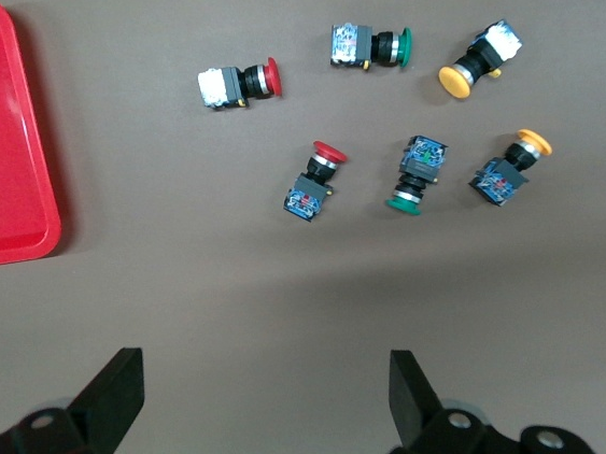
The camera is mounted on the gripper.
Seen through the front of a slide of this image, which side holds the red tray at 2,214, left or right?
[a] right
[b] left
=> [b]
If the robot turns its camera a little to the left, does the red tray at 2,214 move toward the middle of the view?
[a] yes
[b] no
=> [a]
